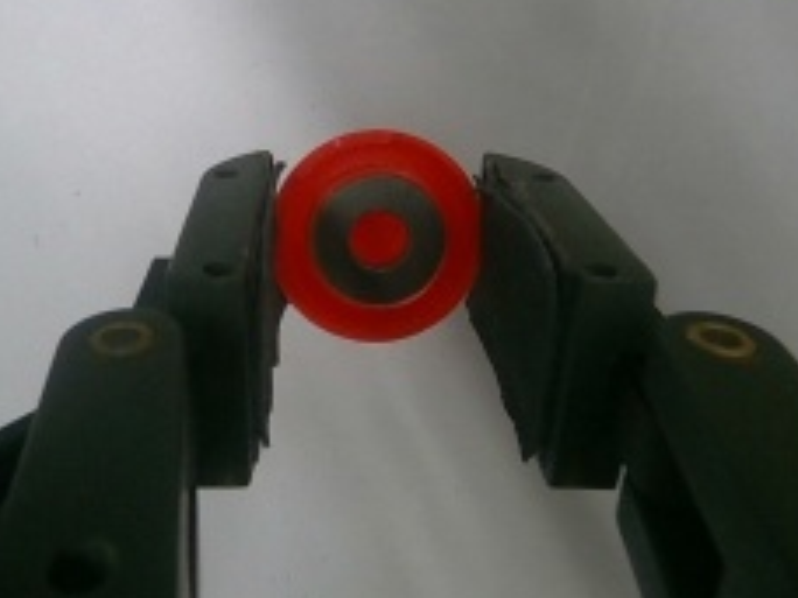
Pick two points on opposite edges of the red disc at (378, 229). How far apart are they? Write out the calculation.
Physical size: about 2.5 cm
Opposite edges: (378, 131), (378, 340)
Size in the image = 340 - 131 = 209 px
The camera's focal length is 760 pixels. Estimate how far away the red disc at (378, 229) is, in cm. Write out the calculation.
Depth = focal length * physical size / size in the image = 760 * 2.5 / 209 = 9.1 cm
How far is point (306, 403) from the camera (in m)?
0.155
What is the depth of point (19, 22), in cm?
16.8
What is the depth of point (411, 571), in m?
0.150
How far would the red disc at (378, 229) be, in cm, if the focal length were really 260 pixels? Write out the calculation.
Depth = focal length * physical size / size in the image = 260 * 2.5 / 209 = 3.1 cm
